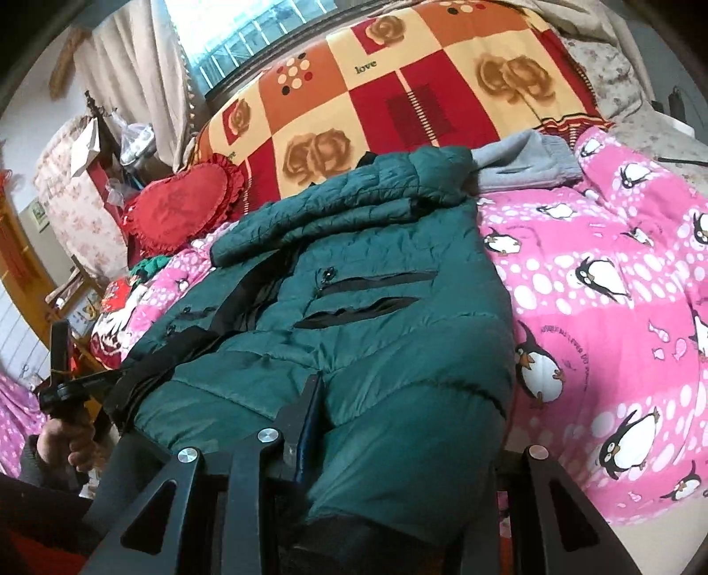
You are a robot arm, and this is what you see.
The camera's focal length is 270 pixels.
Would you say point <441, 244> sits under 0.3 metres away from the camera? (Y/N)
Y
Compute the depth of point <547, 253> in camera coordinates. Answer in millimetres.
~197 millimetres
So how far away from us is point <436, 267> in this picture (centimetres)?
~21.0 centimetres
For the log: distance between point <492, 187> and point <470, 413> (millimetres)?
~410 millimetres
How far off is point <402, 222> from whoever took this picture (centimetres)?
~28.2 centimetres
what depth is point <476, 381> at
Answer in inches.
~3.5 inches
